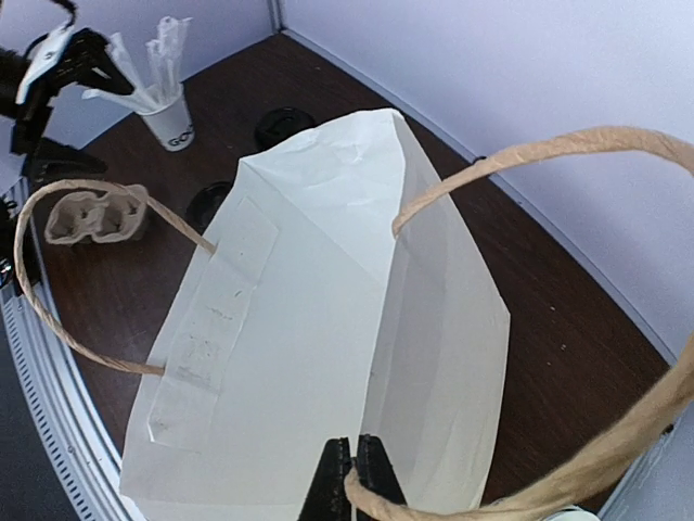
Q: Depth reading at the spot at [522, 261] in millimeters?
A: approx. 512 millimeters
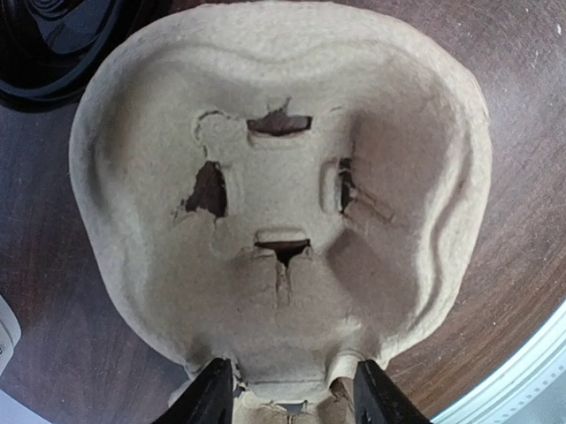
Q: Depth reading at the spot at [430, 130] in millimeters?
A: approx. 66 millimeters
